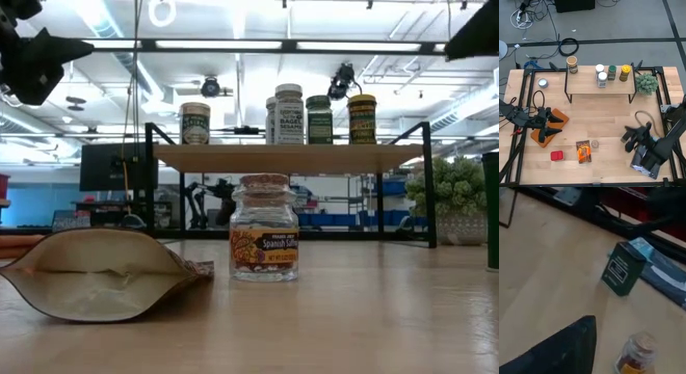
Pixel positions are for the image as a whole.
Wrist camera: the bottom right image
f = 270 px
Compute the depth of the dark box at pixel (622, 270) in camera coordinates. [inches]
about 18.4 in
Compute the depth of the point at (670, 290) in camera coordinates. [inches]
about 21.7 in
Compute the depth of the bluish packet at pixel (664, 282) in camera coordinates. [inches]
about 22.6 in
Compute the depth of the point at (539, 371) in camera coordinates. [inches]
about 2.6 in
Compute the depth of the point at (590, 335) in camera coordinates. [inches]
about 3.9 in
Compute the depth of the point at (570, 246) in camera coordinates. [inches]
about 22.4 in
